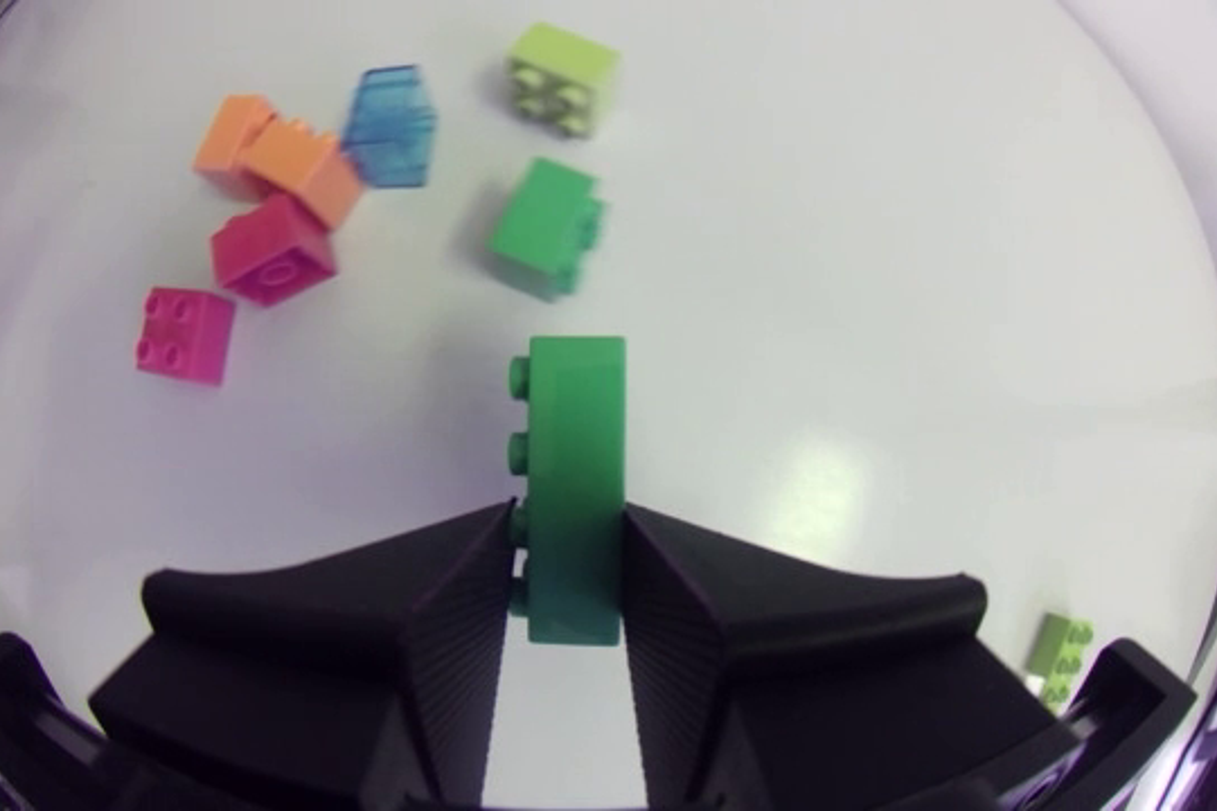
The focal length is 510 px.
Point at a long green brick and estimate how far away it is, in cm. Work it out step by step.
Location: (575, 429)
Edges: (528, 491), (625, 491)
Size in pixels = 625 - 528 = 97 px
True size: about 1.9 cm
Depth = focal length * true size / size in pixels = 510 * 1.9 / 97 = 10.0 cm
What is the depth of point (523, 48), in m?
0.136
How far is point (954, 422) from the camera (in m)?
0.158
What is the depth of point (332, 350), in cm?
15.5
